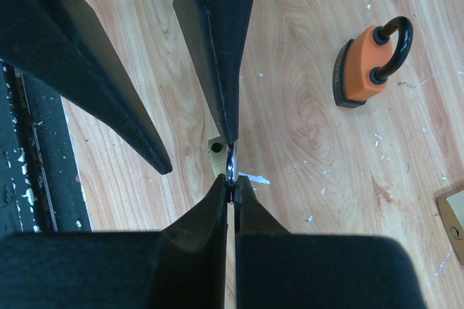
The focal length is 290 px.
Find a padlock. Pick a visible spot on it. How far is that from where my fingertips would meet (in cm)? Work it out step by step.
Where the fingertips would meet: pixel (234, 183), depth ≈ 14.9 cm
Padlock: pixel (366, 63), depth ≈ 17.7 cm
Forward = object depth - fingertip depth = 17.7 - 14.9 = 2.8 cm
Right of the fingertips ≈ 7.9 cm
Down from the fingertips ≈ -6.9 cm
Distance = √(forward² + right² + down²) = √(2.8² + 7.9² + (-6.9)²) = 10.9 cm
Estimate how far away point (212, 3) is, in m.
0.08
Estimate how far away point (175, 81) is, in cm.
20.6
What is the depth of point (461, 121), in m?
0.22
